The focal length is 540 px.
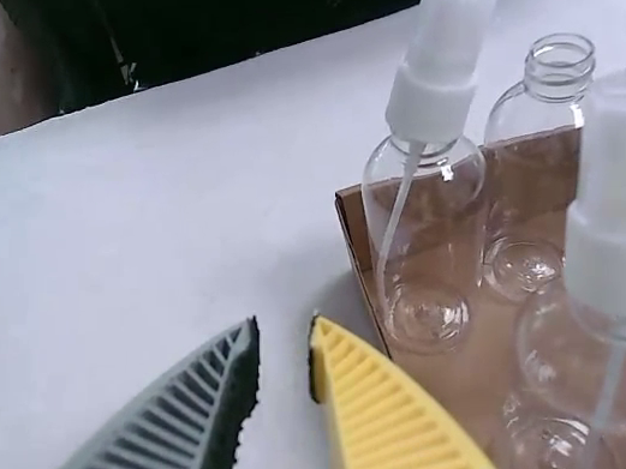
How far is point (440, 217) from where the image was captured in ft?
0.550

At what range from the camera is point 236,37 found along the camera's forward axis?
20.45 inches

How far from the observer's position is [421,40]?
138 millimetres

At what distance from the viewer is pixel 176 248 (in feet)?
0.967

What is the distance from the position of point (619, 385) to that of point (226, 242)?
20.9 centimetres

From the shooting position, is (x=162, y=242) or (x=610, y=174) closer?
(x=610, y=174)

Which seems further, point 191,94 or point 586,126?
point 191,94

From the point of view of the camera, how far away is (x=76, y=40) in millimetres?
1434

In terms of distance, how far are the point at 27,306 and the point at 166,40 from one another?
0.340 meters

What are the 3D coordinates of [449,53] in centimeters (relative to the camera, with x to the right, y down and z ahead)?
(3.4, -4.5, 13.6)

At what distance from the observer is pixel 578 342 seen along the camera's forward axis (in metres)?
0.111

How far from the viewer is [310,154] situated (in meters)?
0.326

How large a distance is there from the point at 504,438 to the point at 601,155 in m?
0.144

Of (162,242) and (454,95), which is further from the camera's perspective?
(162,242)

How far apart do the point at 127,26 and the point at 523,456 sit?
520 millimetres

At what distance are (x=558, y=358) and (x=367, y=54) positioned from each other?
308 mm

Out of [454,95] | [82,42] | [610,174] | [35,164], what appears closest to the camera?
[610,174]

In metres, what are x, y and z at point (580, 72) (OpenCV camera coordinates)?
(0.076, -0.046, 0.158)

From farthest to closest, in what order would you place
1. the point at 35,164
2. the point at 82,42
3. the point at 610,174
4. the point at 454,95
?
the point at 82,42 → the point at 35,164 → the point at 454,95 → the point at 610,174

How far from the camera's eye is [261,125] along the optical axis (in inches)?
13.90

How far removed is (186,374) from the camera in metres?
0.111

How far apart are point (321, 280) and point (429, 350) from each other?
6.3cm

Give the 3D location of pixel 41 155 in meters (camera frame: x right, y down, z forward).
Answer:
(-0.190, -0.056, 0.378)
